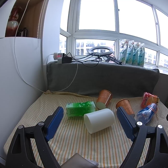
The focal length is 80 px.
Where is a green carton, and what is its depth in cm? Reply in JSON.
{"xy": [80, 108], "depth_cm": 30.0}
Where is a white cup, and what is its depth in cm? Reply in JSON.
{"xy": [99, 119], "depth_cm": 23.3}
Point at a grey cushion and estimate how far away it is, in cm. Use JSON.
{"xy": [100, 78], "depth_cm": 48.7}
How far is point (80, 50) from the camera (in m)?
1.174
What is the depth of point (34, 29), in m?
0.324
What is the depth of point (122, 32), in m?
0.993
